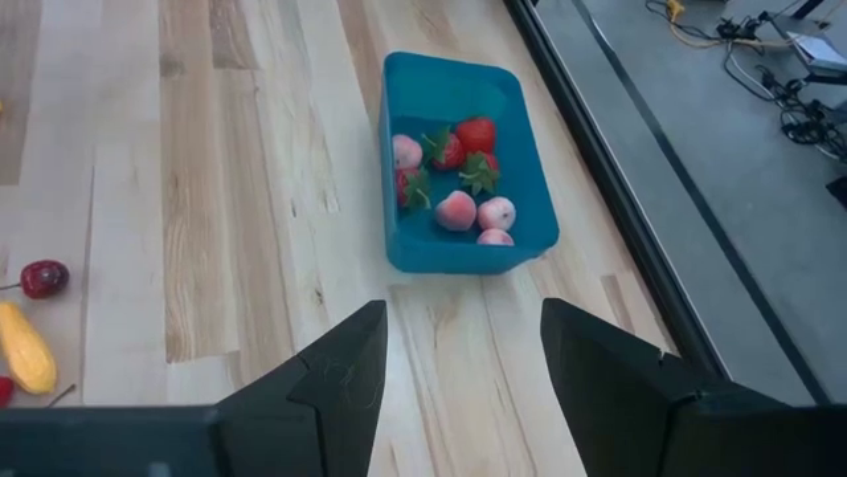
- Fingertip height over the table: 21.2 centimetres.
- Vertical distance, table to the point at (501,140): 2.3 centimetres.
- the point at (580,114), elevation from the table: 1.8 centimetres.
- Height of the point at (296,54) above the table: 0.0 centimetres.
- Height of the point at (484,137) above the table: 3.0 centimetres.
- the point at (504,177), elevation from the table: 1.8 centimetres.
